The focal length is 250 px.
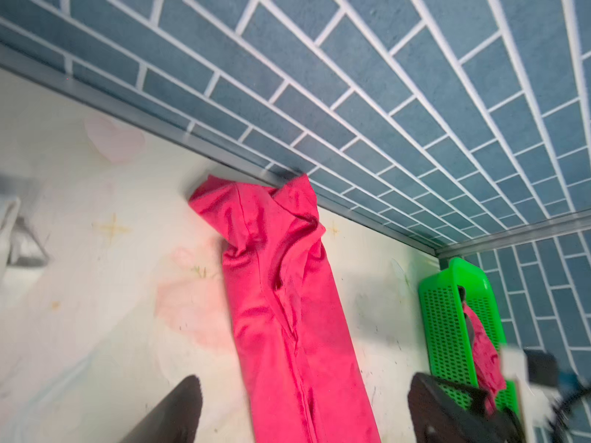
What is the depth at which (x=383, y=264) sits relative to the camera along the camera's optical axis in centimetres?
53.6

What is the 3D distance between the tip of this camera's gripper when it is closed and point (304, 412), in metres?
0.278

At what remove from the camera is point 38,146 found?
240mm

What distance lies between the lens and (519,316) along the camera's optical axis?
601 millimetres

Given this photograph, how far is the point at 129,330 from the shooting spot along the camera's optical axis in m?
0.232

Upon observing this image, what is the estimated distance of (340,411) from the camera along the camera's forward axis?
1.135 feet

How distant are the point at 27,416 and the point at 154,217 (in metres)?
0.177

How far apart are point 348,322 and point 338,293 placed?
5.5 centimetres

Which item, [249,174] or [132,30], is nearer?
[132,30]

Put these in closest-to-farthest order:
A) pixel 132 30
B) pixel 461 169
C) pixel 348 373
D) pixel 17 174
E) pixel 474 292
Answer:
pixel 17 174
pixel 132 30
pixel 348 373
pixel 461 169
pixel 474 292

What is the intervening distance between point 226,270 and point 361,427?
1.034 ft

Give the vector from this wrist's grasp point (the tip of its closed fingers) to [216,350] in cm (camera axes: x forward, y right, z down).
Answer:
(18.4, -9.1, 7.9)

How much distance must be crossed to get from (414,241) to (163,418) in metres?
0.739

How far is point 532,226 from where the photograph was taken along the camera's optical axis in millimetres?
614

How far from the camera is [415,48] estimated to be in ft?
0.842

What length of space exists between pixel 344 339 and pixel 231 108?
0.355m

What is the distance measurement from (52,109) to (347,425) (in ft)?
1.659

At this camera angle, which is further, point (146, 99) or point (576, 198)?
point (576, 198)

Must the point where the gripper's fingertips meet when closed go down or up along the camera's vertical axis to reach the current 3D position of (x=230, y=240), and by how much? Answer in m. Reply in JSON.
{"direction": "up", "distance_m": 0.035}

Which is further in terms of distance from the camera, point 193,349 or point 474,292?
point 474,292

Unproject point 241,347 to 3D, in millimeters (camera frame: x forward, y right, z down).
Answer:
(284, -63, 139)

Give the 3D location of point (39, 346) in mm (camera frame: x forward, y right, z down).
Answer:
(195, -202, 92)

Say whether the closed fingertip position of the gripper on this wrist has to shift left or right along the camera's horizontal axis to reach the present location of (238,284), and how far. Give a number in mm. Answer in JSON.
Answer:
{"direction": "left", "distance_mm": 70}

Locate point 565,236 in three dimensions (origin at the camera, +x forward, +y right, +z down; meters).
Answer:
(0.580, 0.657, 0.033)

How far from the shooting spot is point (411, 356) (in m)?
0.502

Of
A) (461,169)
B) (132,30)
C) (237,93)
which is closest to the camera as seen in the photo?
(132,30)

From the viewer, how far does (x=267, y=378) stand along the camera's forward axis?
0.927 feet
